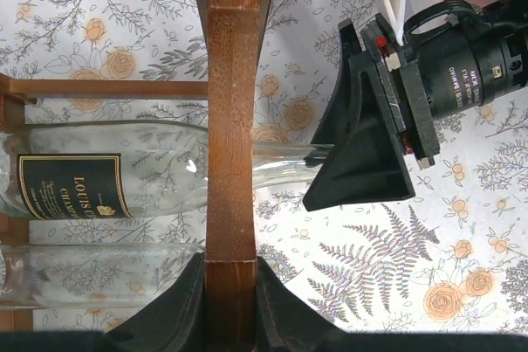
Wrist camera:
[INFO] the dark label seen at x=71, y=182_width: 4.8 centimetres
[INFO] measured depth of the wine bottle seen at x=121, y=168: 27.2 centimetres
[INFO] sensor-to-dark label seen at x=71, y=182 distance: 26.6 centimetres
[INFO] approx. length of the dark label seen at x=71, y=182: 7.1 centimetres
